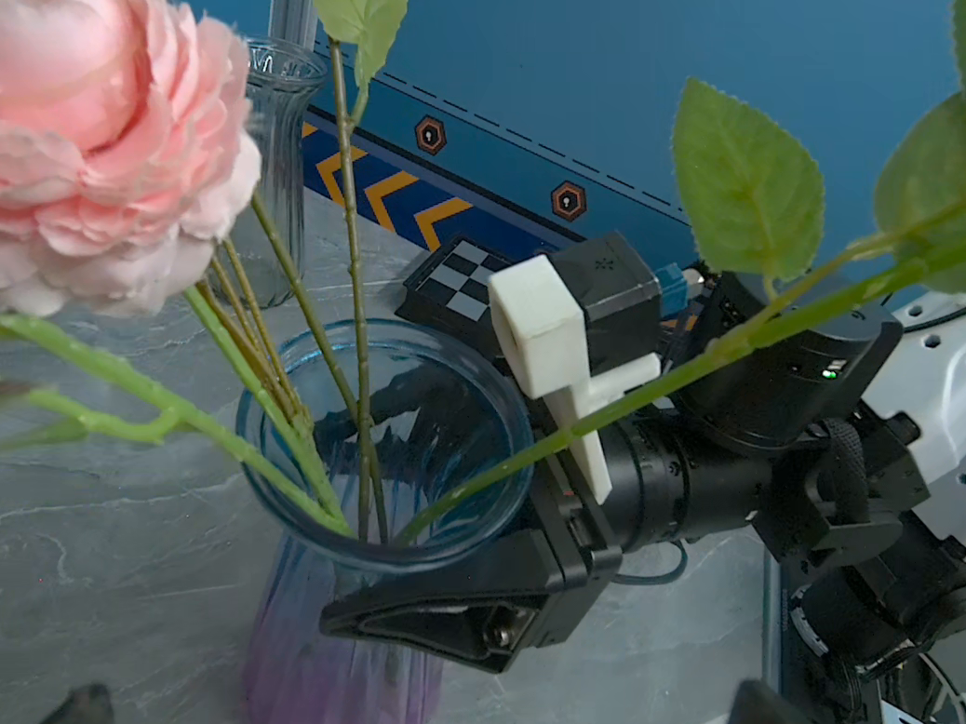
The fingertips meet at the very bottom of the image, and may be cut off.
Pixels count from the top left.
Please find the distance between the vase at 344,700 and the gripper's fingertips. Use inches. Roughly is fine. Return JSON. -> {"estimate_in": 8}
